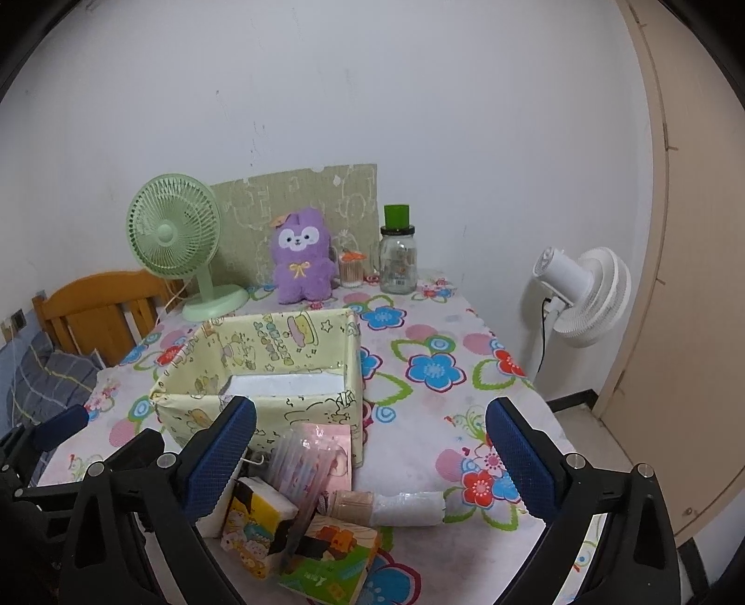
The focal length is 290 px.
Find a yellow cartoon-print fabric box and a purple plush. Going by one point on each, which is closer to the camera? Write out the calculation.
Yellow cartoon-print fabric box: pixel (301, 341), depth ≈ 34.9 cm
Purple plush: pixel (303, 272), depth ≈ 58.4 cm
Comparison: 34.9 < 58.4
Answer: yellow cartoon-print fabric box
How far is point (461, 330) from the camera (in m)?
0.472
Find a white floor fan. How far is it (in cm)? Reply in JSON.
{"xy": [591, 288], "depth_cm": 57.0}
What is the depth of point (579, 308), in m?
0.597
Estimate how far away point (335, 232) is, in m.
0.688
